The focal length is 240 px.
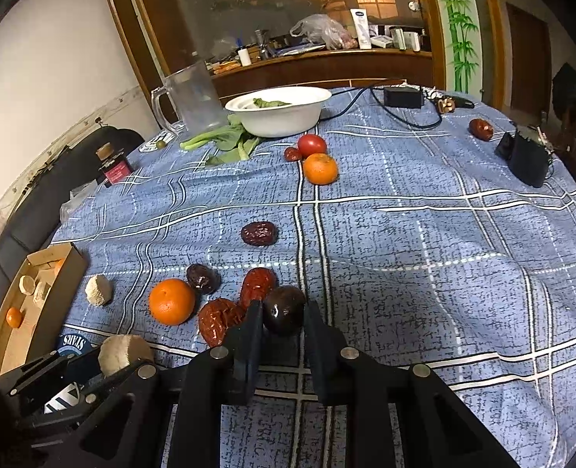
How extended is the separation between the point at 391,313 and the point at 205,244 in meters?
0.15

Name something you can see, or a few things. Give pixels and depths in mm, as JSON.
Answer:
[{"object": "dark round fruit", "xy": [284, 310], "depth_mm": 114}]

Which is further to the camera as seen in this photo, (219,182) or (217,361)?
(219,182)

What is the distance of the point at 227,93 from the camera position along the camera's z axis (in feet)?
2.94

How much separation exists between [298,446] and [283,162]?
0.841ft

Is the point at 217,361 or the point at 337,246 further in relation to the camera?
the point at 337,246

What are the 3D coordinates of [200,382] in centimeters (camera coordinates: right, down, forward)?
(-2.7, 4.5, 6.0)

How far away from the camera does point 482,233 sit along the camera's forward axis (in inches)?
5.58

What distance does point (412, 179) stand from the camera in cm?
20.0

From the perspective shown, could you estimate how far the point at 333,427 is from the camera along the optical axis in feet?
0.28

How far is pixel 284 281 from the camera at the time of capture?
153 mm

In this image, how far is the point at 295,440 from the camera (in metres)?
0.09

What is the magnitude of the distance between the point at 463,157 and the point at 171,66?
4.405 feet

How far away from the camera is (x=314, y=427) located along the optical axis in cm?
8.9

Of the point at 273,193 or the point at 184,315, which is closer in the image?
the point at 184,315

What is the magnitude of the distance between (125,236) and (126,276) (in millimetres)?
71

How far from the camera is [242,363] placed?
7.1 centimetres

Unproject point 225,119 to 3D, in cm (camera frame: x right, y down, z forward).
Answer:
(-11.4, -21.3, 39.6)
